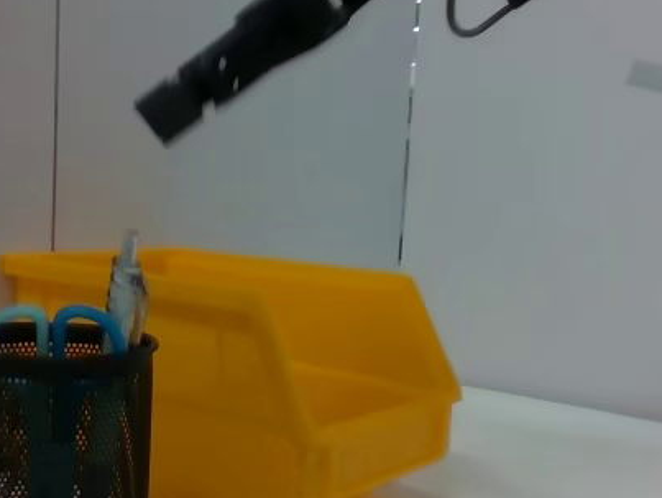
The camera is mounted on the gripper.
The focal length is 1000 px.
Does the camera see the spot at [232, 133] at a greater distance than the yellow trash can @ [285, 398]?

Yes

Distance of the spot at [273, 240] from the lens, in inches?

29.4 in

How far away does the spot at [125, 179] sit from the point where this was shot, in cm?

61.5 cm

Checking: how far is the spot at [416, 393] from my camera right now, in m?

0.543 m

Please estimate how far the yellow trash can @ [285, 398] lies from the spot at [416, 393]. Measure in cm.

12.5 cm

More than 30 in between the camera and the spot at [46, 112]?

No

